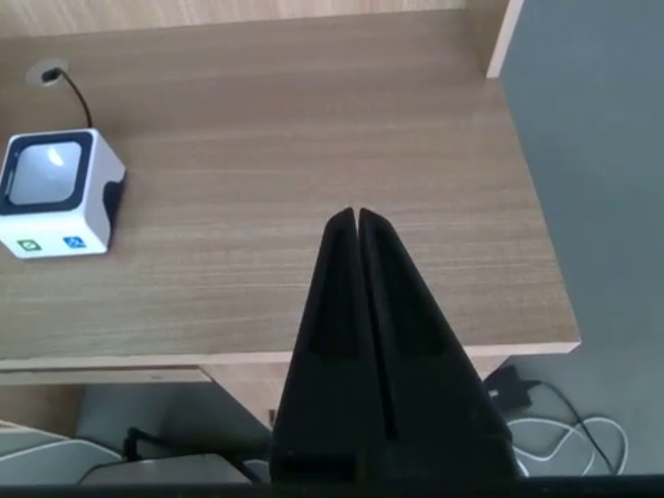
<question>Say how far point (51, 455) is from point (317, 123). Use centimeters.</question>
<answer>96.3 cm</answer>
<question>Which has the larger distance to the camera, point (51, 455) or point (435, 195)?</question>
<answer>Point (51, 455)</answer>
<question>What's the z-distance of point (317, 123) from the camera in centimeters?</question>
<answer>53.4 cm</answer>
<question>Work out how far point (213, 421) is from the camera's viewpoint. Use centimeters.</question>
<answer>100.5 cm</answer>
